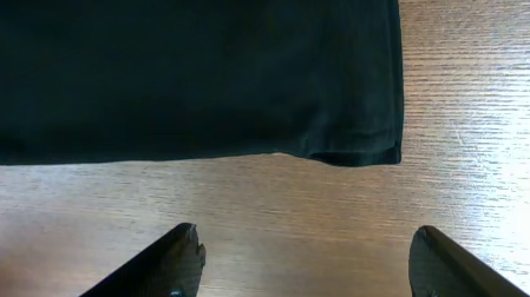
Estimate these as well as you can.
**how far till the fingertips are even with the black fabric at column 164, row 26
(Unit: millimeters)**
110 mm ahead.

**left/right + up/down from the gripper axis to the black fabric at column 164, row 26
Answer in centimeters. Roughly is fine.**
Move 7 cm to the left and 3 cm up.

